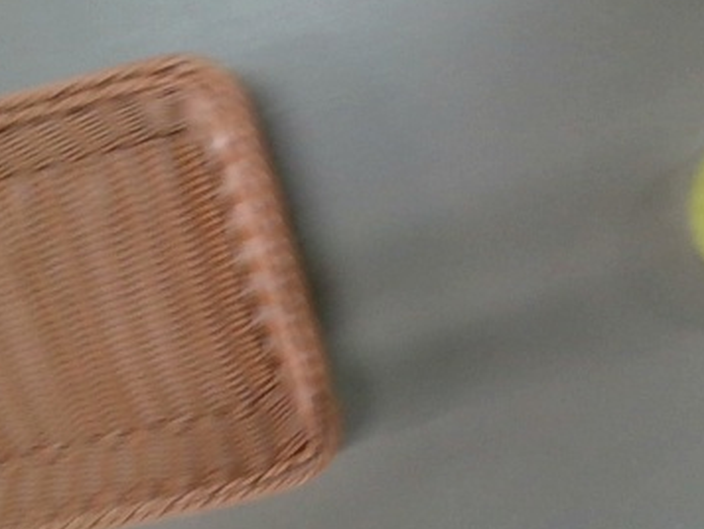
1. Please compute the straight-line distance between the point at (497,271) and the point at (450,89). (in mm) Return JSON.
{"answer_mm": 113}
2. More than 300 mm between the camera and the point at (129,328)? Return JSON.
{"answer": true}
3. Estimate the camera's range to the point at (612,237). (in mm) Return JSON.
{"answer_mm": 468}
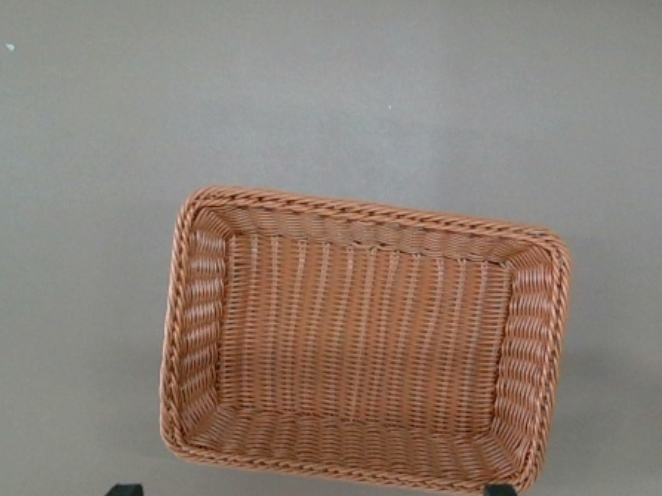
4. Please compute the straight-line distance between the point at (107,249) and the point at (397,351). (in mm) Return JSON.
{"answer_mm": 299}
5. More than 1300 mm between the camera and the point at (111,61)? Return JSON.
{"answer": false}
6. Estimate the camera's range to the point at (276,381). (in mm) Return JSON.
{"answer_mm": 557}
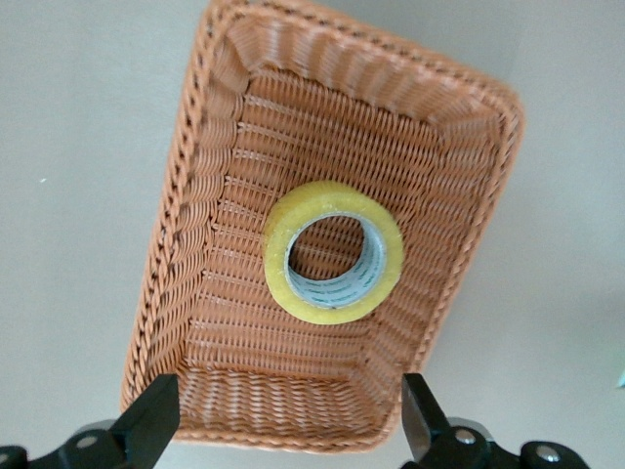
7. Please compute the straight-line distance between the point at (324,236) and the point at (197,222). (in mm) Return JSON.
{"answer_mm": 113}
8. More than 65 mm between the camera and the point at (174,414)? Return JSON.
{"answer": true}
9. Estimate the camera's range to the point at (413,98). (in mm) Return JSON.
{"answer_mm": 296}
